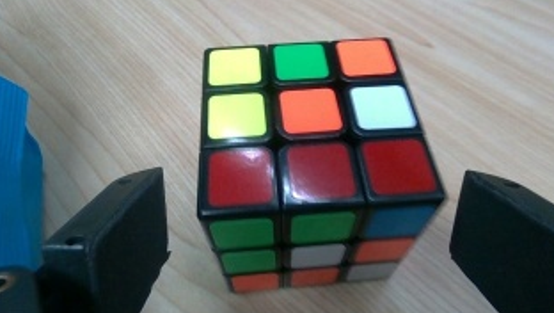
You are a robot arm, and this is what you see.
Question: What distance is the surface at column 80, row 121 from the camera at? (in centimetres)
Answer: It's 17.2cm away.

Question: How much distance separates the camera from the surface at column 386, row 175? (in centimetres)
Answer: Estimated at 8.8cm.

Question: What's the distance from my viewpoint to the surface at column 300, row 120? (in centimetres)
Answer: The depth is 9.6cm.

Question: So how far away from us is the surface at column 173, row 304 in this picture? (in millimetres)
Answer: It's roughly 125mm from the lens.

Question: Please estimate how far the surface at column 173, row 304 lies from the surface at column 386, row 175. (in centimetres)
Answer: Roughly 8.3cm.

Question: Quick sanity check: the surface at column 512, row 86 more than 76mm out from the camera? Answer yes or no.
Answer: Yes

